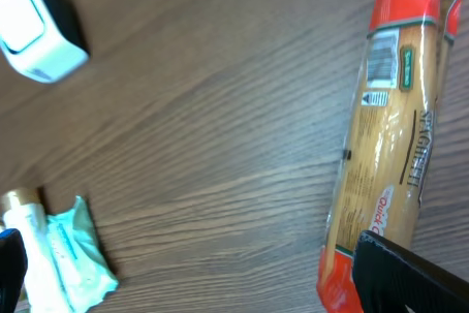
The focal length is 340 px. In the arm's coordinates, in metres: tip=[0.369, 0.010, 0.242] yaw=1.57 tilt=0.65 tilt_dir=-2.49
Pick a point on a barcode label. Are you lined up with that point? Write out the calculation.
Barcode label: at (383, 51)
Where the gripper would land if it went straight down: (301, 179)
Offset right in the image ≈ 0.070 m
Offset up in the image ≈ 0.105 m
Image right, in the arm's axes = (cos(yaw), sin(yaw)) = (cos(1.57), sin(1.57)) = (0.001, 1.000)
Image up, in the arm's axes = (-sin(yaw), cos(yaw)) = (-1.000, 0.001)
Move = offset right · image right + offset up · image up = 0.070 · (0.001, 1.000) + 0.105 · (-1.000, 0.001) = (-0.105, 0.070) m
Goal = tip + move = (0.369, 0.010) + (-0.105, 0.070) = (0.264, 0.080) m
Length of the move = √((-0.105)² + 0.070²) = 0.126 m
Lined up (within 0.02 m)? 0.126 ≥ 0.02, so no
